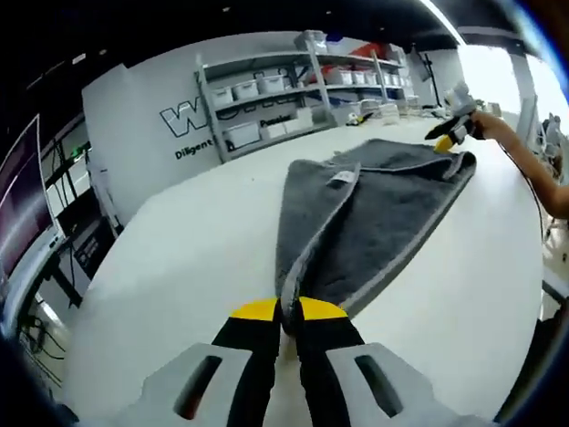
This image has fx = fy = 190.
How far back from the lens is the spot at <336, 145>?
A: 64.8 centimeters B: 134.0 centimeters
A
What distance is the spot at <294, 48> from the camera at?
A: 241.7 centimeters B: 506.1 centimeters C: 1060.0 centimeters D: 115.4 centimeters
A
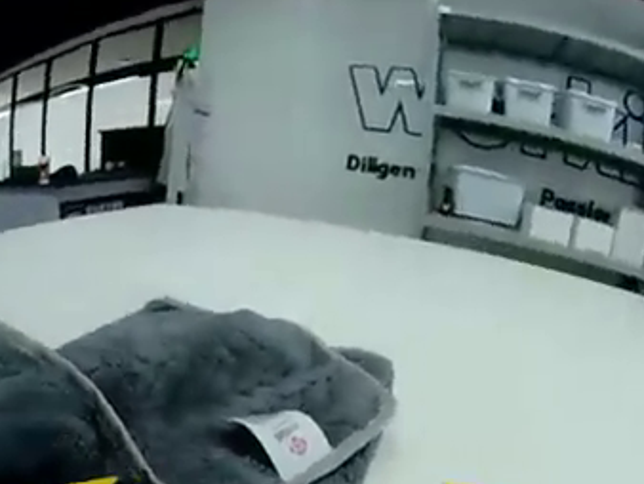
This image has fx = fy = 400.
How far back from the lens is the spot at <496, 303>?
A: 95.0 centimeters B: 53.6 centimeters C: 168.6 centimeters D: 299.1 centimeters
B
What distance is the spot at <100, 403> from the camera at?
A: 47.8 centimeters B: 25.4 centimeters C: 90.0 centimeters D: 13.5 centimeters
D
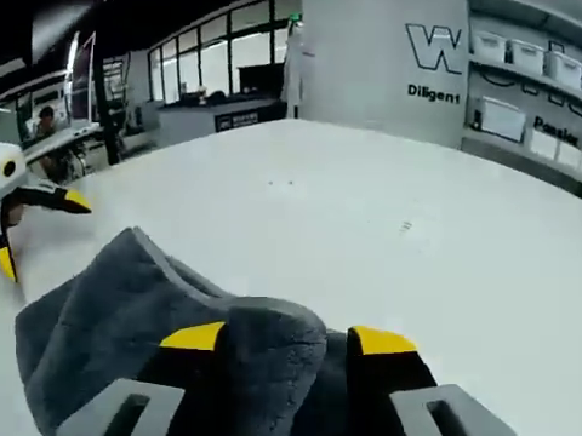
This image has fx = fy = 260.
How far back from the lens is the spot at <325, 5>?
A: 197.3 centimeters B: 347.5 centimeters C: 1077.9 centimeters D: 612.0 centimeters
A
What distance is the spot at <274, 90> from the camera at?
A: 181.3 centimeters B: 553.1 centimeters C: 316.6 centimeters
C
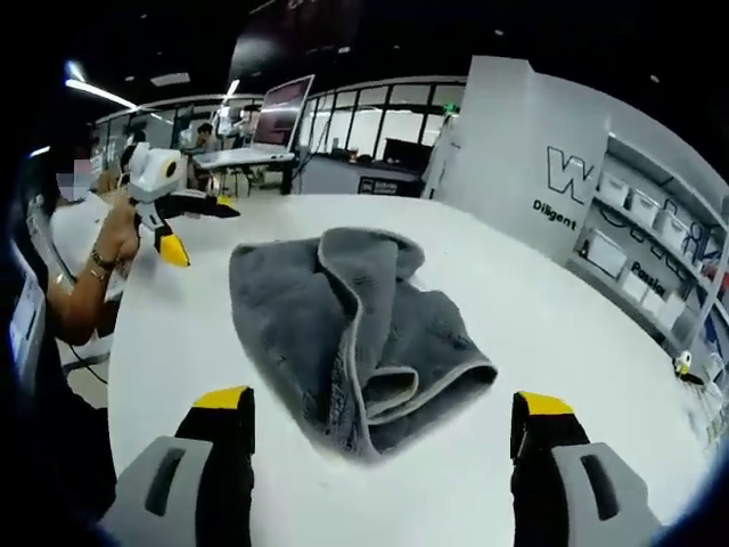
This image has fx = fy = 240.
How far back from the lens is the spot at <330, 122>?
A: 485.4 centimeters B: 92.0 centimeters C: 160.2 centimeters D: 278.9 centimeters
A
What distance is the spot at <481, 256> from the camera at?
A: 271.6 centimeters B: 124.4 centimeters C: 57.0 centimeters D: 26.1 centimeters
C
